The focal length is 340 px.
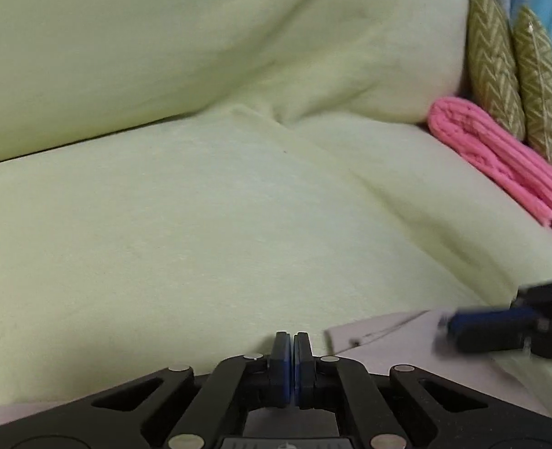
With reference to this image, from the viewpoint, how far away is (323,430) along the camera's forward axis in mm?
131

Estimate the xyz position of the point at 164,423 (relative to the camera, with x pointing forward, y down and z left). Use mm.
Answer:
(70, 47, 28)

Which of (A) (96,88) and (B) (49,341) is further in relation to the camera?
(A) (96,88)

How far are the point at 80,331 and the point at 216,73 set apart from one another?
1.014ft

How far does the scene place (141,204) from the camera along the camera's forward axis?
0.226 m

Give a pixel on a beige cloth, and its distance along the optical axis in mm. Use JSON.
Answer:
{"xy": [405, 340], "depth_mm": 173}

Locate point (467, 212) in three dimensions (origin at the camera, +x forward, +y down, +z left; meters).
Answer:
(0.400, -0.022, -0.250)

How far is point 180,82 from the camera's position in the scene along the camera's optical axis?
0.327m

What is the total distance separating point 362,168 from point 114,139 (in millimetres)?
277

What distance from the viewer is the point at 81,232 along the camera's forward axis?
189 millimetres

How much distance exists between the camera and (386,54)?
0.452 metres

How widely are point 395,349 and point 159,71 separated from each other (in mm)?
308

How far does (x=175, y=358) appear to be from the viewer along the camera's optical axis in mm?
143

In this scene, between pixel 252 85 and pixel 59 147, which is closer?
pixel 59 147

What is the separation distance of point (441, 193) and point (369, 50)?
0.745 ft

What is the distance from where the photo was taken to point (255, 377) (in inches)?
3.97

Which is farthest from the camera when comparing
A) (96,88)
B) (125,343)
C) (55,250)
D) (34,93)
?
(96,88)

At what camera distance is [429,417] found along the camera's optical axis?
6.1cm
